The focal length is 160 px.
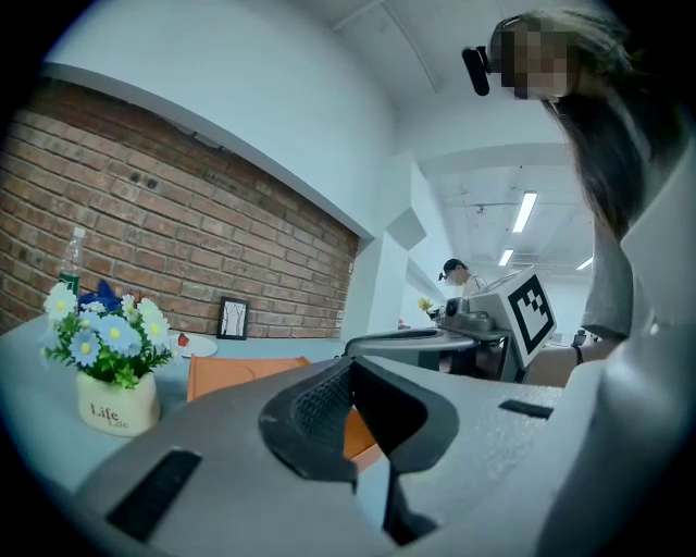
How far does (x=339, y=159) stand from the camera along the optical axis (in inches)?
29.72

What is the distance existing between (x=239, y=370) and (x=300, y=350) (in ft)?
1.313

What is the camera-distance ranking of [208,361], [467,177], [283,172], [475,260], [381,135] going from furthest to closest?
[475,260]
[467,177]
[381,135]
[283,172]
[208,361]

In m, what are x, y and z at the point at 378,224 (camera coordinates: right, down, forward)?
(0.191, -0.346, 1.026)

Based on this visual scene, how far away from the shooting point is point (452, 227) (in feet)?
10.637

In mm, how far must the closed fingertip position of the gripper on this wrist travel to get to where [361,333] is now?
865

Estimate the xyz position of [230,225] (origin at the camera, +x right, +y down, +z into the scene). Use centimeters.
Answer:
(-44.8, -19.7, 52.4)

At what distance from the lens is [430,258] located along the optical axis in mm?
2033

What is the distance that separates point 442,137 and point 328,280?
1470 millimetres

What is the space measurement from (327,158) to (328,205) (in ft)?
0.778

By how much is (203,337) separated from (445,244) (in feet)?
11.787

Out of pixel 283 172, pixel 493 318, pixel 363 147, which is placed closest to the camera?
pixel 493 318

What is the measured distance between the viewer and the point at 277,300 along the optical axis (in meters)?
0.698

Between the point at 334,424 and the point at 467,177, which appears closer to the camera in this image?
the point at 334,424

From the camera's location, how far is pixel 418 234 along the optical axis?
1156 mm

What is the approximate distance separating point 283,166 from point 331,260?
53.6 cm

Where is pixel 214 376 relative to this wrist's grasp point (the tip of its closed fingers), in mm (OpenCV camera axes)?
(-221, 104, 84)

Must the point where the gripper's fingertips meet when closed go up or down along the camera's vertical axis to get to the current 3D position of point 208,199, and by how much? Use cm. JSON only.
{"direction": "up", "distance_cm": 33.5}

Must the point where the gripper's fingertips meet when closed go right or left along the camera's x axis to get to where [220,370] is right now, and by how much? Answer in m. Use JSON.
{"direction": "left", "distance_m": 0.228}

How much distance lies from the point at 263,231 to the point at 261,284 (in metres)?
0.224

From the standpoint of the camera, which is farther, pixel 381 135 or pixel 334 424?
pixel 381 135

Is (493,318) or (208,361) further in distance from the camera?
(208,361)

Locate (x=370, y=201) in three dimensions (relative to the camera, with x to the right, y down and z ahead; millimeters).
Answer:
(131, -480, 975)

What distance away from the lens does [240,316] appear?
1.824 feet

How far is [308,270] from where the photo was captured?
0.819m

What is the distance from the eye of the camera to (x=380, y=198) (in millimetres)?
1065

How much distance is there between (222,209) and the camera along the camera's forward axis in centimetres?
49.5
